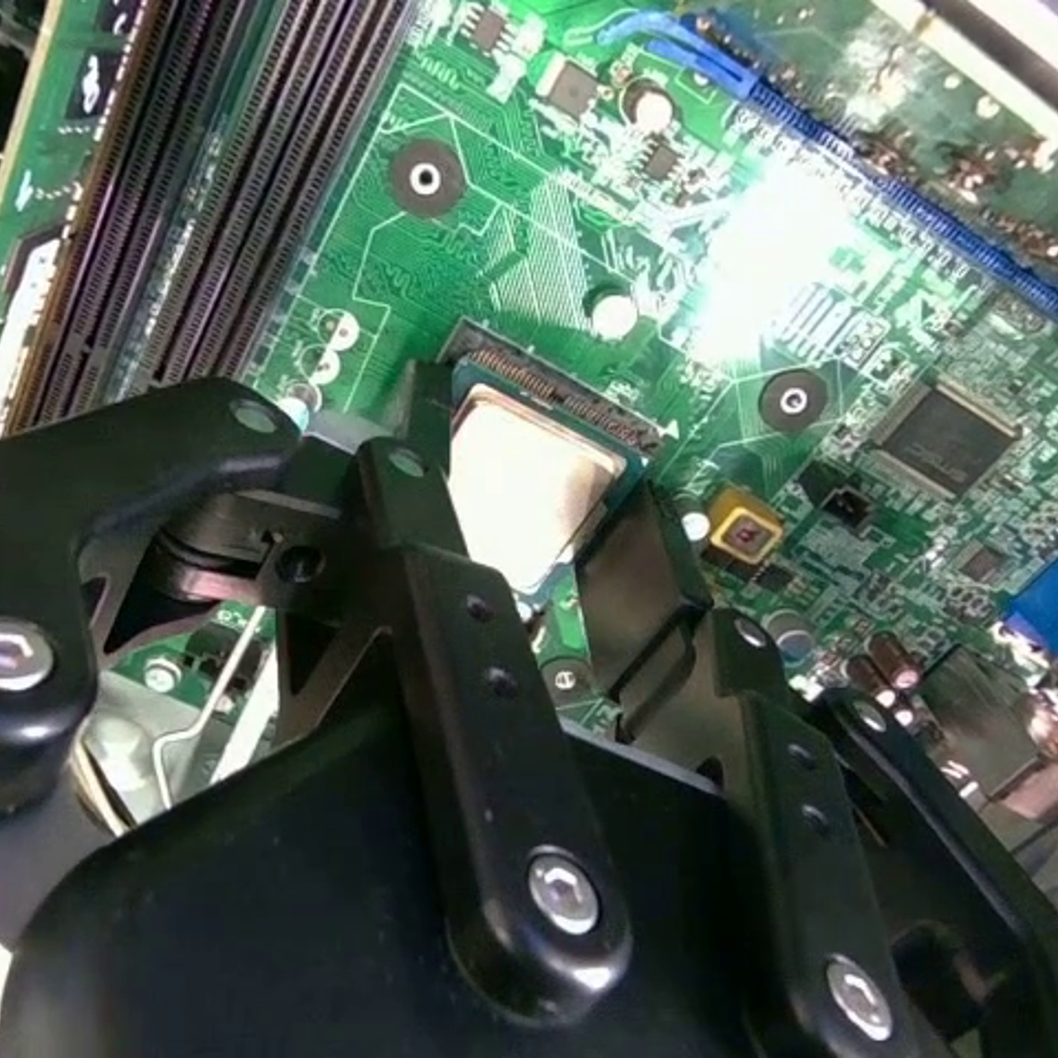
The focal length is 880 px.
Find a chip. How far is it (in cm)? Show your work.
Pixel: (940, 439)
Edges: (915, 484), (971, 399)
Span in the image = √((971 − 915)² + (484 − 399)²) = 102 px
Actual span ≈ 1.8 cm
Depth = focal length × actual span / span in the image = 880 × 1.8 / 102 = 15.5 cm
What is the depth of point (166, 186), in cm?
13.6
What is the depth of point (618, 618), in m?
0.142
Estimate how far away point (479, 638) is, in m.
0.086
